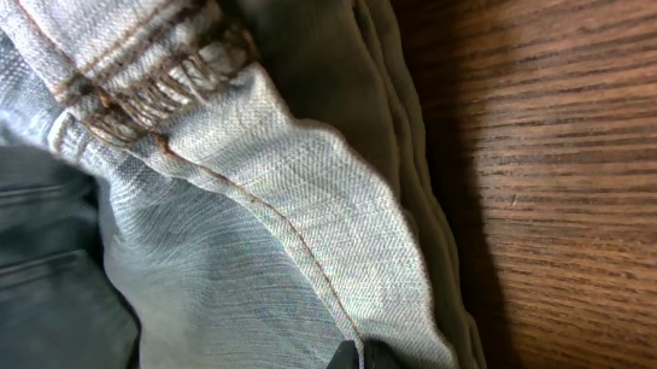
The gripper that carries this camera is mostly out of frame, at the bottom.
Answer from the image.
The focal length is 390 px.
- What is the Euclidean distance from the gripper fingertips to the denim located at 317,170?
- Looks like 1.9 in.
